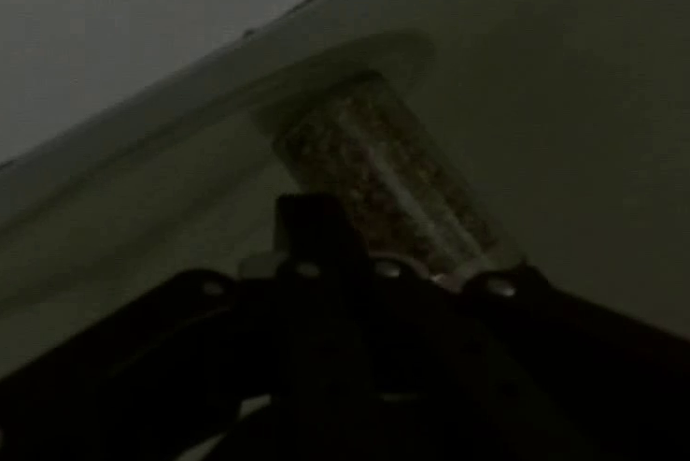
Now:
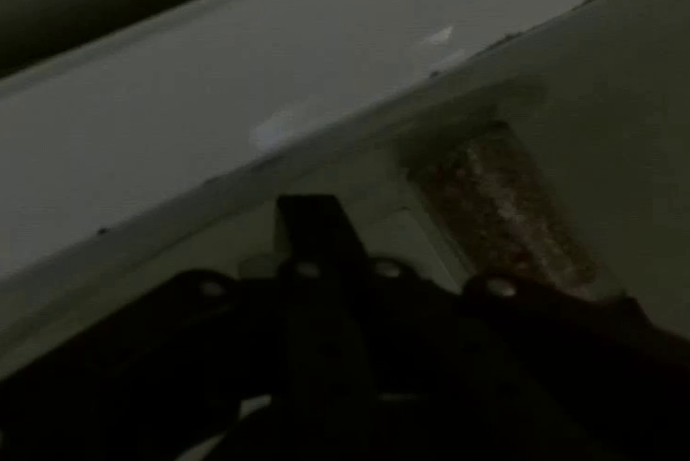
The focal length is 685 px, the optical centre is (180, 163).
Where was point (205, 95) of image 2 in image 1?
[10, 66]
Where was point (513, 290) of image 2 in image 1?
on the gripper
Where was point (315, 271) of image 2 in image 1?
on the gripper
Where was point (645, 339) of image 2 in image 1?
on the gripper
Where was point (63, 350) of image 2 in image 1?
on the gripper
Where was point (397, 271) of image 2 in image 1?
on the gripper
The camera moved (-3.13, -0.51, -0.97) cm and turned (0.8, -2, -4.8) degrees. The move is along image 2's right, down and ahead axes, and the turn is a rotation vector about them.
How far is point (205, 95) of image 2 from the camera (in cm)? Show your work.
Same point in image 1: (10, 66)
Lens distortion: small
Corrected for the turn = (10, 66) rotated by (-0.8, 2, 4.8) degrees = (44, 64)
Shift in x = 44 - 205 = -161 px
Pixels from centre = 44 - 180 = -136 px
Depth = (focal length * move right - pixels from centre * move ahead) / shift = (685 * (-3.13) - (-136) * (-0.97)) / (-161) = (-2144.05 - 131.92) / (-161) = -2275.97 / (-161) = 14.1 cm
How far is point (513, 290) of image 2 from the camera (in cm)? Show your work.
Same point in image 1: it moves with the camera, so can't triangulate
Estimated depth ~ 11.9 cm
